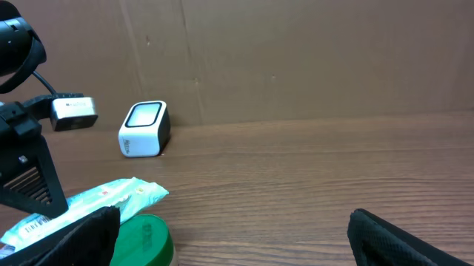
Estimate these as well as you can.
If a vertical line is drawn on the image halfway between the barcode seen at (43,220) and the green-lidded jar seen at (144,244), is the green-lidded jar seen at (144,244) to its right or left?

right

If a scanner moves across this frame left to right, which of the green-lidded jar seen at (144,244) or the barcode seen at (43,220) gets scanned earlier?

the barcode

